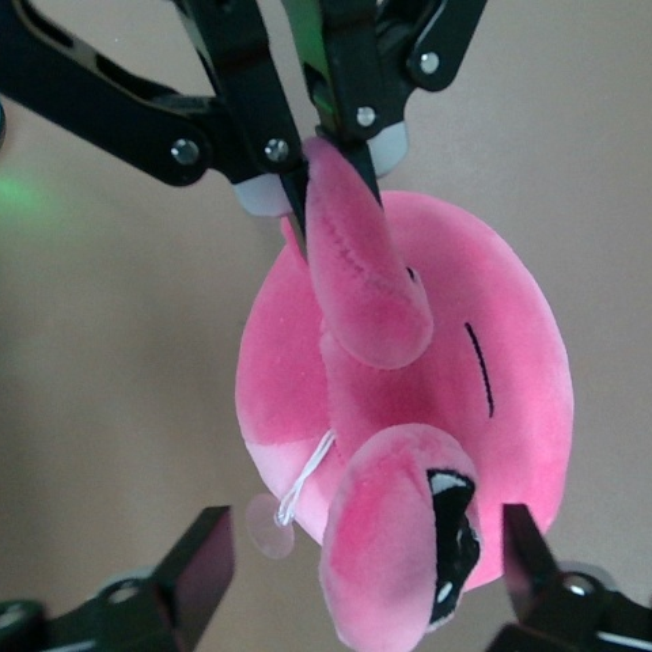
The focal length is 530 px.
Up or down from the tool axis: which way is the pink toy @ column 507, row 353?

up

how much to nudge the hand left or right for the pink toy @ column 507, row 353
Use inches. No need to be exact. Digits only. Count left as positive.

-2

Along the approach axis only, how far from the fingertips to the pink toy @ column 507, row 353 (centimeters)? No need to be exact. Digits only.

3

